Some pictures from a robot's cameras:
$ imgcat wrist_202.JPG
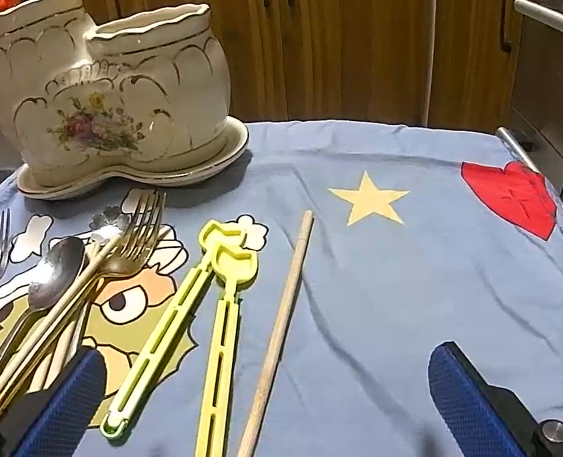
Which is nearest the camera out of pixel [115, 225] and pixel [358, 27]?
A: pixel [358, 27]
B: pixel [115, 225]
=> B: pixel [115, 225]
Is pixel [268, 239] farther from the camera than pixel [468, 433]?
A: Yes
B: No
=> A: Yes
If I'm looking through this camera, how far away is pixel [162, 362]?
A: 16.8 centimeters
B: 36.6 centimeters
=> A: 16.8 centimeters
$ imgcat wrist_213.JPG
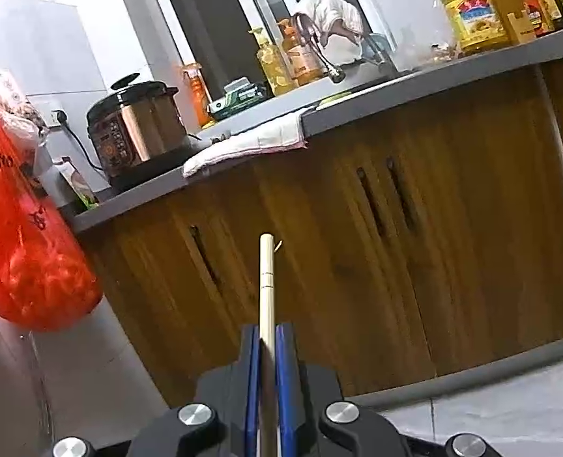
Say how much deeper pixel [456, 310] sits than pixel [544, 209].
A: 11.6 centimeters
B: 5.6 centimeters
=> A: 11.6 centimeters
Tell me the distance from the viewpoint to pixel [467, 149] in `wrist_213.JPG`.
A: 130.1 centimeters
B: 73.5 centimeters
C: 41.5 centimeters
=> B: 73.5 centimeters
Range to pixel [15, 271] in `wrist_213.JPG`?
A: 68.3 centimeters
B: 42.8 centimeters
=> A: 68.3 centimeters
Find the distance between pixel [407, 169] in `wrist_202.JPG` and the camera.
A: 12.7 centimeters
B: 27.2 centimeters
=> B: 27.2 centimeters
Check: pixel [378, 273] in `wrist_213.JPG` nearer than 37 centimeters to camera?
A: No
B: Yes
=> A: No
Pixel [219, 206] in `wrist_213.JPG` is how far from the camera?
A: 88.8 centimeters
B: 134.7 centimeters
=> A: 88.8 centimeters
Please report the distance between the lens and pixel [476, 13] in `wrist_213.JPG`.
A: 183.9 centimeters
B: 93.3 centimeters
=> B: 93.3 centimeters
